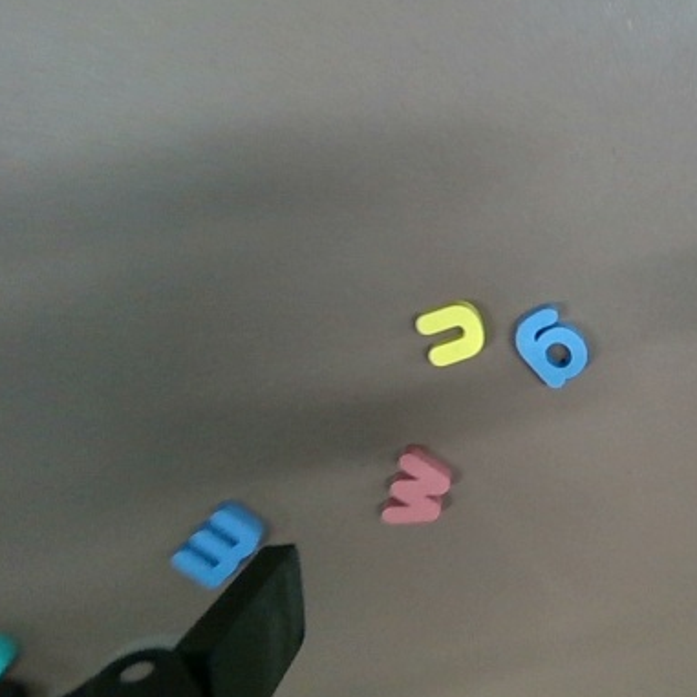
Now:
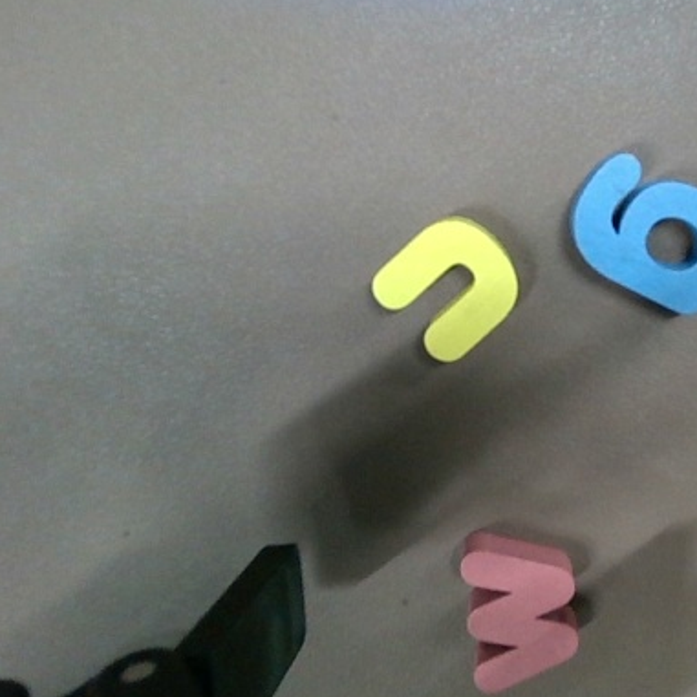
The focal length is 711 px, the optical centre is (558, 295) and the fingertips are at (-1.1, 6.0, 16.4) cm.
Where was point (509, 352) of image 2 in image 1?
[466, 371]
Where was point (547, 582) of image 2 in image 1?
[437, 481]
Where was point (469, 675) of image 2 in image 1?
[380, 512]
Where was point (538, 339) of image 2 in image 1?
[482, 370]
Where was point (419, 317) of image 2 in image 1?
[432, 341]
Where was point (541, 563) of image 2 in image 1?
[438, 471]
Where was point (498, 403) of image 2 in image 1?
[450, 392]
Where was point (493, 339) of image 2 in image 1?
[461, 363]
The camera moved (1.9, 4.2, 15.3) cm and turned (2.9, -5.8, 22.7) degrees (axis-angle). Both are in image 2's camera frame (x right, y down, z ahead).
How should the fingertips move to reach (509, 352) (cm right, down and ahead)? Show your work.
In image 1: (466, 371)
Lens distortion: small
Without the rotation = (466, 371) rotated by (-2.9, 5.8, -22.7) degrees = (580, 422)
Parallax in x = 580 - 509 = 71 px
Pixels from centre = 580 - 558 = 22 px
Depth = (focal length · move right - pixels from centre · move ahead) / parallax = (711 · 1.9 - 22 · 15.3) / 71 = (1350.9 - 336.6) / 71 = 1014.3 / 71 = 14.3 cm
Right of the camera = (x - centre x) · depth / focal length = (509 - 558) · 14.3 / 711 = -1.0 cm
Down from the camera = (y - centre y) · depth / focal length = (352 - 295) · 14.3 / 711 = 1.1 cm
Offset = (right, down, depth) - fingertips = (-1.0, 1.1, 14.3) - (-1.1, 6.0, 16.4) = (0.1, -4.9, -2.1) cm
Between the fingers? no
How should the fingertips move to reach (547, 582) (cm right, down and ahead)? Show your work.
In image 1: (437, 481)
Lens distortion: small
Without the rotation = (437, 481) rotated by (-2.9, 5.8, -22.7) degrees = (595, 536)
Parallax in x = 595 - 547 = 48 px
Pixels from centre = 595 - 558 = 37 px
Depth = (focal length · move right - pixels from centre · move ahead) / parallax = (711 · 1.9 - 37 · 15.3) / 48 = (1350.9 - 566.1) / 48 = 784.8 / 48 = 16.3 cm
Right of the camera = (x - centre x) · depth / focal length = (547 - 558) · 16.3 / 711 = -0.3 cm
Down from the camera = (y - centre y) · depth / focal length = (582 - 295) · 16.3 / 711 = 6.6 cm
Offset = (right, down, depth) - fingertips = (-0.3, 6.6, 16.3) - (-1.1, 6.0, 16.4) = (0.8, 0.6, -0.1) cm
Between the fingers? yes
